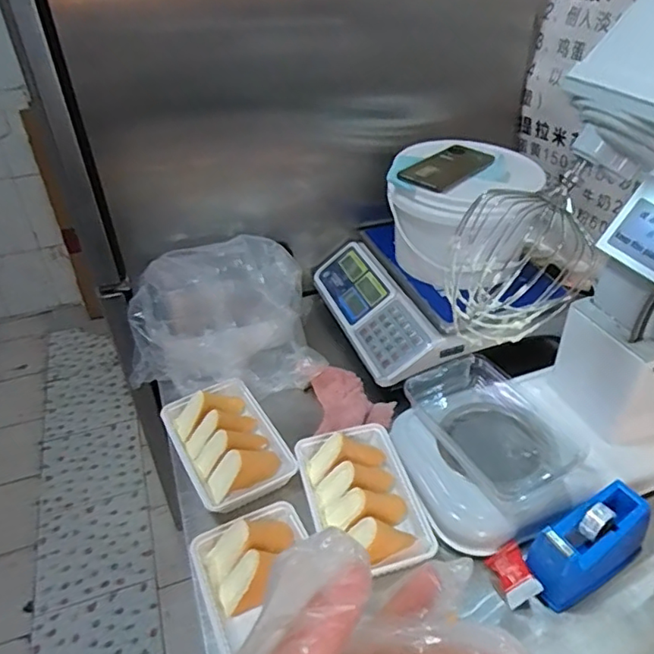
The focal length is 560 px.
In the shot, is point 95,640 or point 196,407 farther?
point 95,640

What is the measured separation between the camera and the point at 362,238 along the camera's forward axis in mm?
1052

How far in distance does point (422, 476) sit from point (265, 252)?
0.438 meters

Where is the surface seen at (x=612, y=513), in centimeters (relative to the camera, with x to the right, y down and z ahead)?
(30.1, 19.6, 59.5)

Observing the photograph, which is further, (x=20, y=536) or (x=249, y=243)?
(x=20, y=536)

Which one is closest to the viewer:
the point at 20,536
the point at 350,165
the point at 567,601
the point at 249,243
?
the point at 567,601

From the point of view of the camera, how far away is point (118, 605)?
1365mm

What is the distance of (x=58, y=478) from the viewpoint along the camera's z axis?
5.383 feet

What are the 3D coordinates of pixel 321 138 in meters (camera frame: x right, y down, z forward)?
(-0.011, -0.376, 1.127)

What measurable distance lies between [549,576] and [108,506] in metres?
1.317

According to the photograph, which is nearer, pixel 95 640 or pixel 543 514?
pixel 543 514

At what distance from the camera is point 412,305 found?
884 millimetres

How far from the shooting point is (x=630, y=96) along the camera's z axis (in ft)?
1.550

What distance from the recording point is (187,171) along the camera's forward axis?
1.165 metres

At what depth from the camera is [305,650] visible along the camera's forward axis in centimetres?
13.5

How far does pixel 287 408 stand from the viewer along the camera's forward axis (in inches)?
34.62

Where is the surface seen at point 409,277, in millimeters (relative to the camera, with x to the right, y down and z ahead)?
(134, -81, 922)

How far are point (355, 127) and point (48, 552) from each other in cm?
130.4

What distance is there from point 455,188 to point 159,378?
0.541 metres

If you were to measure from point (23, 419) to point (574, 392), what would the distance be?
65.70 inches

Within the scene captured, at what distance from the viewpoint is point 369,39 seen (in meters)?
1.663

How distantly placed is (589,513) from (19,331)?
2.116 metres

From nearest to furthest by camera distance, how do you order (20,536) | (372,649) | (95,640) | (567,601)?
(372,649) → (567,601) → (95,640) → (20,536)
